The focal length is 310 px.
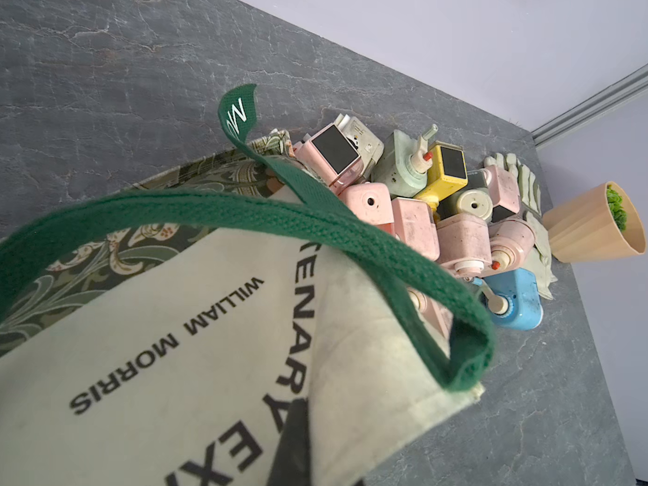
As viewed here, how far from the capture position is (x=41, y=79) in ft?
0.929

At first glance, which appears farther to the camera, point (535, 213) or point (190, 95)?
point (535, 213)

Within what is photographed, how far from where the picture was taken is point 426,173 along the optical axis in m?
0.415

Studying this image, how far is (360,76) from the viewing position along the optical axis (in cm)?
52.6

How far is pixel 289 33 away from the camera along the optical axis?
469 millimetres

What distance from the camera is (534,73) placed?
2.155 feet

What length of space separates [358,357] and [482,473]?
0.473 meters

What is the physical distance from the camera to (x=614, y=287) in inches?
26.65

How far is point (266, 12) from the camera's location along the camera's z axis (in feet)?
1.507

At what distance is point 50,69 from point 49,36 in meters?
0.037

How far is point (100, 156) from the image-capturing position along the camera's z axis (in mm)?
293

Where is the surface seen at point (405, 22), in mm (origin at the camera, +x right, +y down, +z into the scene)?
(132, -336, 514)

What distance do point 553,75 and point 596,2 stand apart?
146 mm

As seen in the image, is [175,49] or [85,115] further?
[175,49]

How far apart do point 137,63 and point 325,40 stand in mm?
298

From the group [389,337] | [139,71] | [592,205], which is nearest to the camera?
[389,337]

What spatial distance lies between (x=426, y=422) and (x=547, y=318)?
26.59 inches

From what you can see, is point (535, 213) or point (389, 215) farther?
point (535, 213)

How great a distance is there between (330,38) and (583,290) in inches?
28.30

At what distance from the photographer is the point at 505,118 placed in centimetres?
77.5

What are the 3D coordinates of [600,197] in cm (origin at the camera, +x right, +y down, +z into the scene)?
(50.5, -7.8, 60.3)

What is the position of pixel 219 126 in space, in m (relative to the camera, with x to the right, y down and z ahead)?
(-0.126, -0.131, 0.368)

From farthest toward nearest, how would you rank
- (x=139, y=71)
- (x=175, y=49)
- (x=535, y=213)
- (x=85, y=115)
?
(x=535, y=213)
(x=175, y=49)
(x=139, y=71)
(x=85, y=115)
